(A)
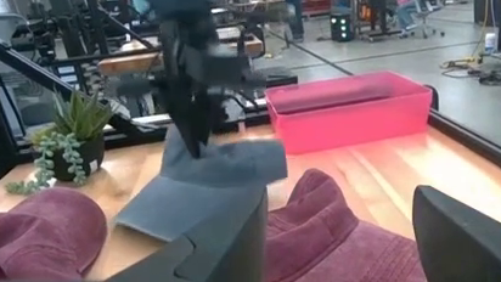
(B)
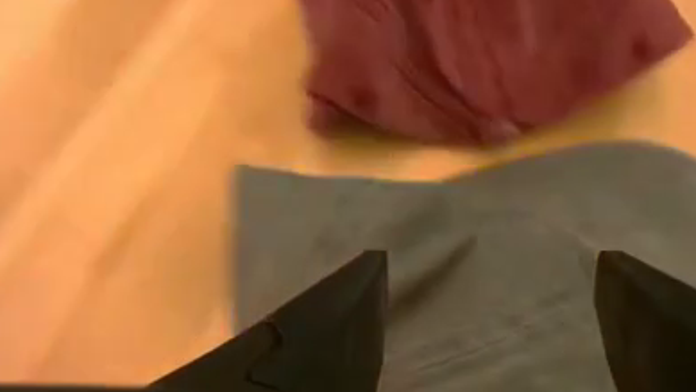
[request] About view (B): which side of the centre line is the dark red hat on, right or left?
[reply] right
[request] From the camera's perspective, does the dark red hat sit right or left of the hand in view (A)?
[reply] left
